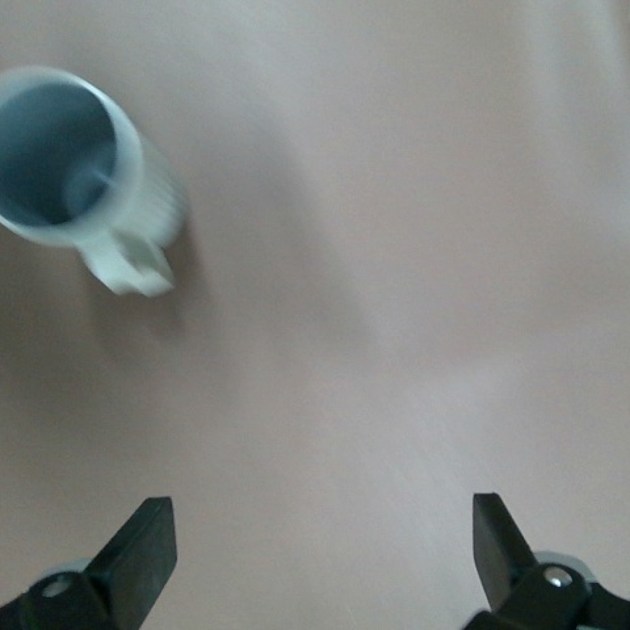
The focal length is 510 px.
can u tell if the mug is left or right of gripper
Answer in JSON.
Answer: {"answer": "left"}
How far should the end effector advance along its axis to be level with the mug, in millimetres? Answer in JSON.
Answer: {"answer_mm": 157}
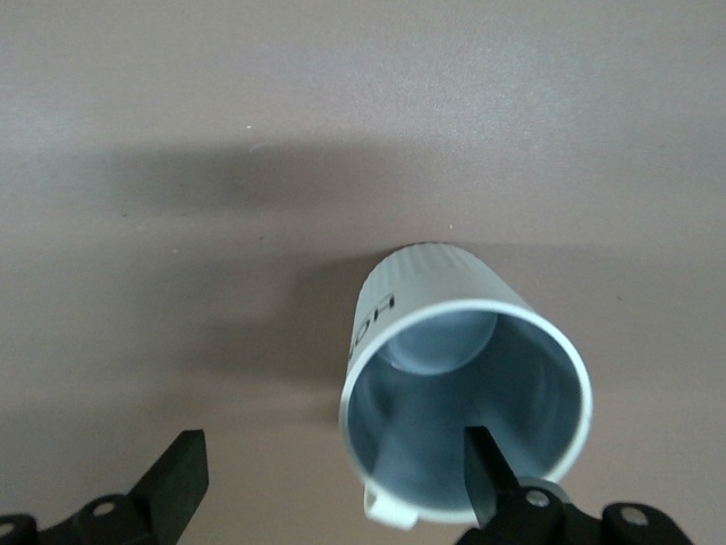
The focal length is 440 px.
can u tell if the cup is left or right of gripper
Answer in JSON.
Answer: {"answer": "right"}
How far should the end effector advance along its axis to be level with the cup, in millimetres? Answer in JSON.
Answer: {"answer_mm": 71}
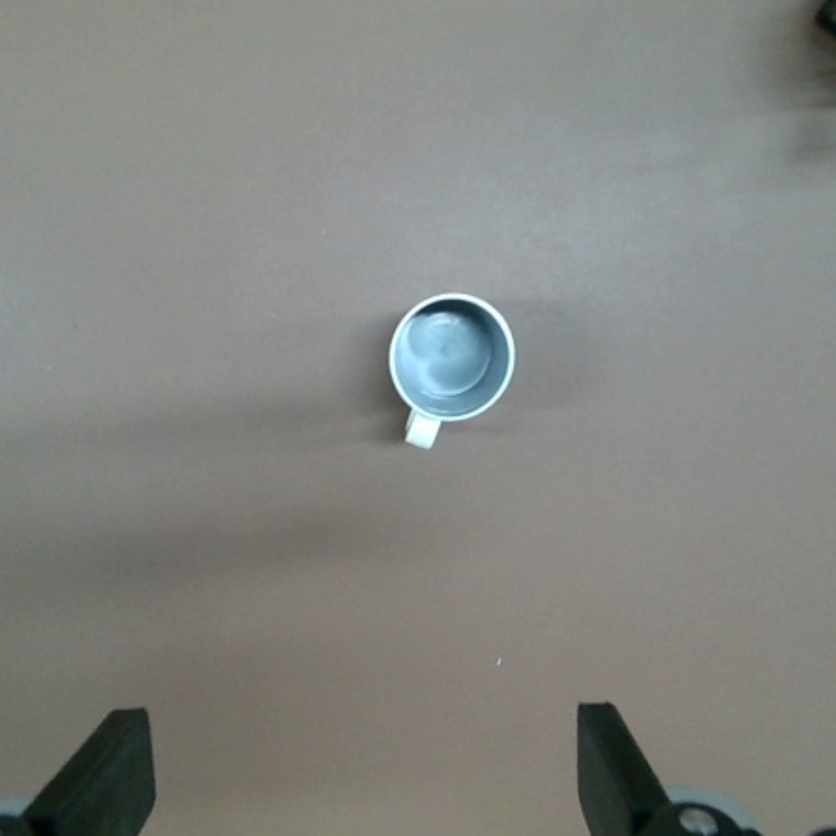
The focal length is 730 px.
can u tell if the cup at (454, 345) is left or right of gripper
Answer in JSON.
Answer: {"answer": "right"}
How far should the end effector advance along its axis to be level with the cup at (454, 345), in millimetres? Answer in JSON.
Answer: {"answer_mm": 410}
